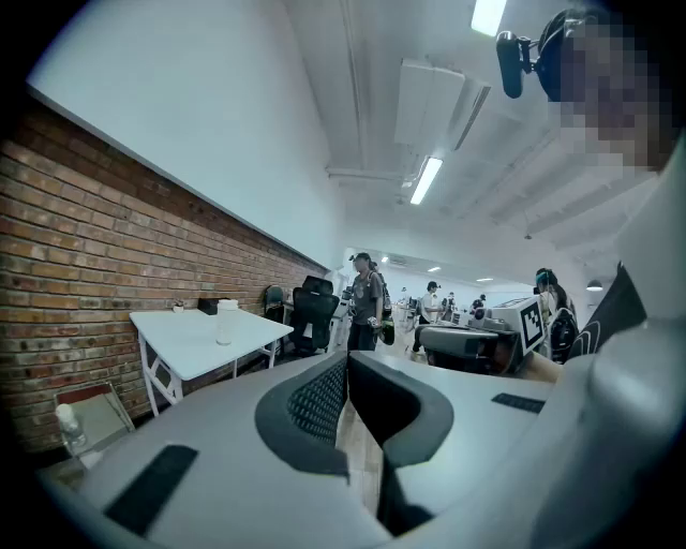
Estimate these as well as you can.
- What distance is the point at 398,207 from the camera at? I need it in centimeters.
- About 350.6 centimeters
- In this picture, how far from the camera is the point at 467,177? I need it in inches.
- About 83.2 inches
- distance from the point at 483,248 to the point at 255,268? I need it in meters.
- About 4.908 meters
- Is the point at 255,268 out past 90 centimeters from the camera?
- Yes
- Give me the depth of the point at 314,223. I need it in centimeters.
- About 221.9 centimeters
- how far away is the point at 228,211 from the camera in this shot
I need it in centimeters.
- About 87.2 centimeters
